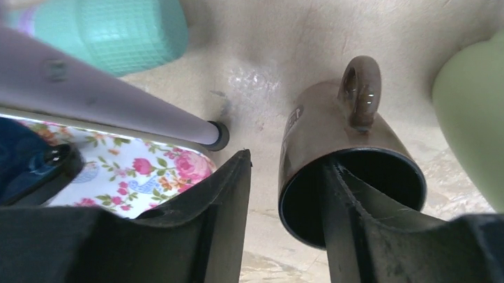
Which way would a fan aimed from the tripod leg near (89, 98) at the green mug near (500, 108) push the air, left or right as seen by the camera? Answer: right
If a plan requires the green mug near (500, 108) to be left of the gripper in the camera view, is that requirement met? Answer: no
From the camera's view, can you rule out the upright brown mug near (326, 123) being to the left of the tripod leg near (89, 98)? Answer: yes
